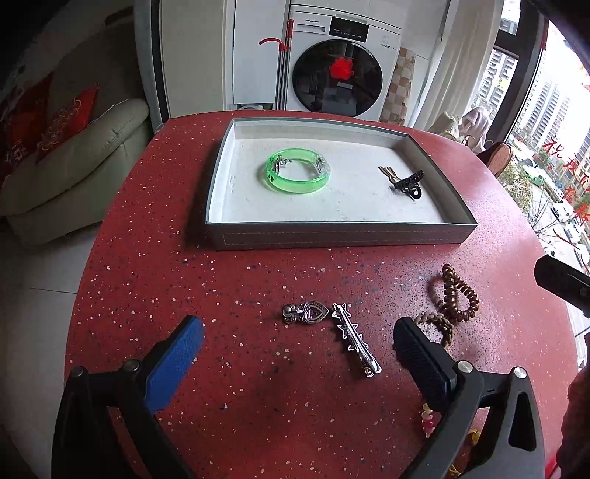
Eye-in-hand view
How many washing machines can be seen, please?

Just one.

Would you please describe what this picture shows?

A gripper is held over a speckled red table with hair accessories and a shallow tray on it, in a room with a washing machine, a sofa and a window.

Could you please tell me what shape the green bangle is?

The green bangle is round, like a ring.

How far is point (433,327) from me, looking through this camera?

17.2 cm

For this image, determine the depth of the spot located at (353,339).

15.6 cm

